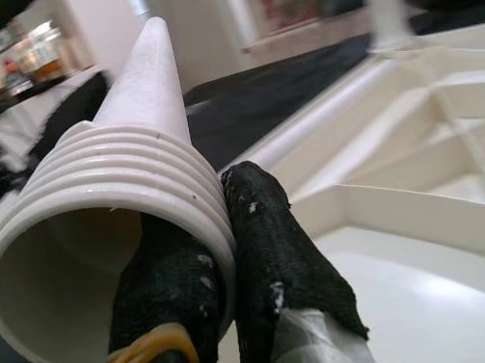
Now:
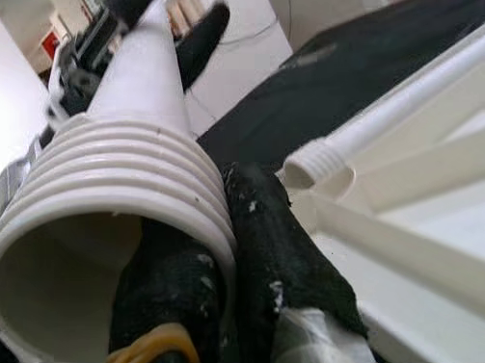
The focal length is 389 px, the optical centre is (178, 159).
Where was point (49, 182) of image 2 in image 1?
on the gripper
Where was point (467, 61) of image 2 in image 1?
[306, 129]
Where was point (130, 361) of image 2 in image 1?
on the gripper
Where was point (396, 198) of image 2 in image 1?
hidden
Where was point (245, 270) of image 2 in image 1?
on the gripper
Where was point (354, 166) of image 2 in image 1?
hidden
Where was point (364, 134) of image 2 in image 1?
hidden
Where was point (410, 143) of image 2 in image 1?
hidden
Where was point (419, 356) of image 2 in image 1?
out of view
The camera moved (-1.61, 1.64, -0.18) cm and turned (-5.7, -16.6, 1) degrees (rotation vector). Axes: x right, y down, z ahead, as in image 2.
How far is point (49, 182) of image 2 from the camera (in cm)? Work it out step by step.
Match in image 1: it moves with the camera, so can't triangulate
Depth by eye: about 6.6 cm
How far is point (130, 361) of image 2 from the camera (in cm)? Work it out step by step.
Match in image 1: it moves with the camera, so can't triangulate
Depth by eye: about 5.9 cm
